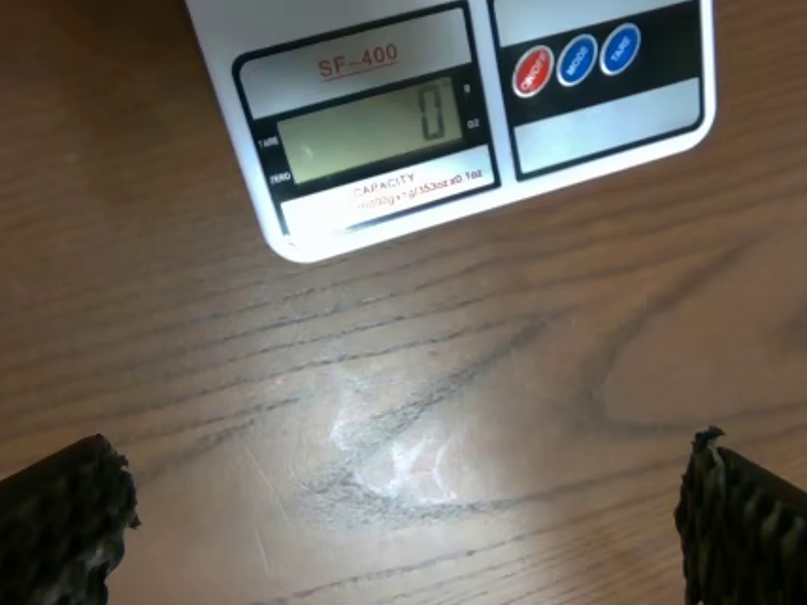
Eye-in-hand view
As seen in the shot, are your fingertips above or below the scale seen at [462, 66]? Below.
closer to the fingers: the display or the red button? The display.
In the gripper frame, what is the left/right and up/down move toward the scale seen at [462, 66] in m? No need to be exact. Right 0.02m and up 0.05m.
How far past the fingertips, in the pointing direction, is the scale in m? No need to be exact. 0.11m.
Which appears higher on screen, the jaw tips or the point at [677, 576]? The jaw tips.
